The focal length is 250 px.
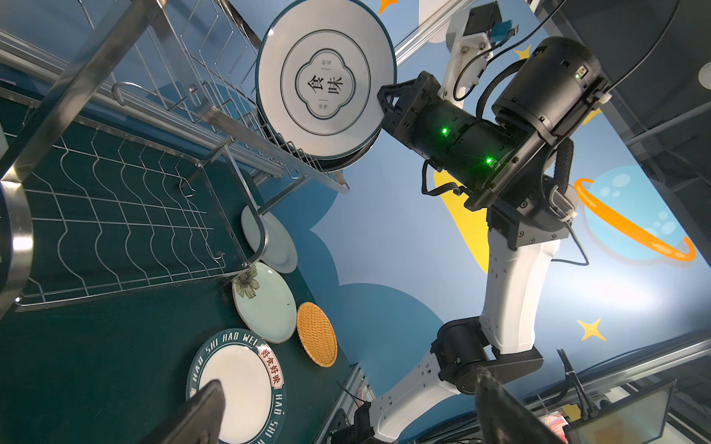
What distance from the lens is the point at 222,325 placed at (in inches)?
18.23

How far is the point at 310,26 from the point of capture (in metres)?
0.33

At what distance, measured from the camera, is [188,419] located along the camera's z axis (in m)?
0.07

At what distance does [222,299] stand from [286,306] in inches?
6.98

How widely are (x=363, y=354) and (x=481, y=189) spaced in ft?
2.36

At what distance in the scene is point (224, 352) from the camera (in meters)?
0.43

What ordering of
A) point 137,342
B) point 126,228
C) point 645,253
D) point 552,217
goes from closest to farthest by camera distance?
point 552,217 < point 137,342 < point 126,228 < point 645,253

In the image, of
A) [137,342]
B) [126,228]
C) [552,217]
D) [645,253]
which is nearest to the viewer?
[552,217]

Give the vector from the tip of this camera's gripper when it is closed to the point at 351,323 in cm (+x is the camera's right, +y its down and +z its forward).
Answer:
(0.3, 21.2, 74.6)

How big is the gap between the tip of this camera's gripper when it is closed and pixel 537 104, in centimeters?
25.2

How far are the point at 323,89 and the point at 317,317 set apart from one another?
0.56 m

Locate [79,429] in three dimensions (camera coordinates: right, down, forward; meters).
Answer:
(-0.284, 0.182, 0.257)

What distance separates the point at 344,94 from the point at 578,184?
2.190 feet

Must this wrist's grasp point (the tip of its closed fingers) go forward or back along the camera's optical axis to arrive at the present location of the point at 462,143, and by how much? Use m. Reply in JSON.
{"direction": "forward", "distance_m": 0.151}

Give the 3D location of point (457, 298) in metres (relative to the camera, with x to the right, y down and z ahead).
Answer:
(0.321, 0.161, 0.749)

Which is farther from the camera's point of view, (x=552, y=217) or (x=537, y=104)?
(x=552, y=217)

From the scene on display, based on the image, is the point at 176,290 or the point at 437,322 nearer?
the point at 176,290

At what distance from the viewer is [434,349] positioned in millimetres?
428

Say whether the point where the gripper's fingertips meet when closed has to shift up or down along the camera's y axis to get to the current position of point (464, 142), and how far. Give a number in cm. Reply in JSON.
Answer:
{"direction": "up", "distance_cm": 14.2}

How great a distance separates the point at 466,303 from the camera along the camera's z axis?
742 millimetres

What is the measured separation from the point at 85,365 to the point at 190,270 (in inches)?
7.54

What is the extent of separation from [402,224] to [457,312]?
0.30 m

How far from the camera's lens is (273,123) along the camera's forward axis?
0.35 meters

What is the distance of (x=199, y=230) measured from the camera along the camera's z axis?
20.27 inches

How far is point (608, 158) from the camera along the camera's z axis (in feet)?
2.05

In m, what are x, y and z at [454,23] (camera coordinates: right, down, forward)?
(0.112, -0.219, 0.267)

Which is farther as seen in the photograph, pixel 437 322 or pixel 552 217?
pixel 437 322
